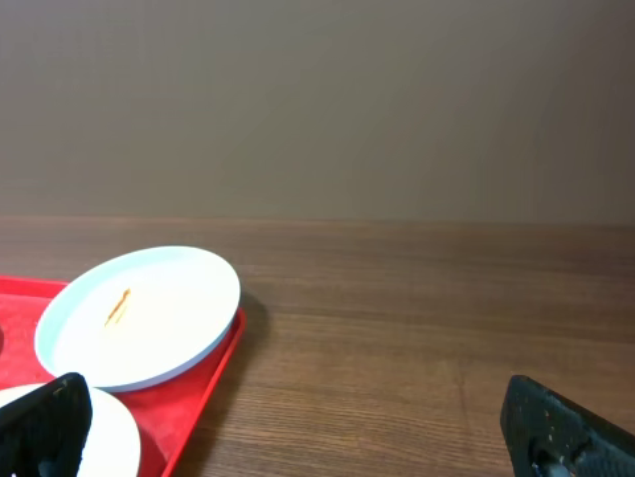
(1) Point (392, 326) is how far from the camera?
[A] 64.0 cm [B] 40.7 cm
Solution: B
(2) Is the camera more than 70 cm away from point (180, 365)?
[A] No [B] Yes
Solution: A
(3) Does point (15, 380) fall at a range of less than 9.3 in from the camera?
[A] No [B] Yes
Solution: A
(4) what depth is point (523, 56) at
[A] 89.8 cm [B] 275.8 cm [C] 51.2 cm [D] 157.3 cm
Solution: C
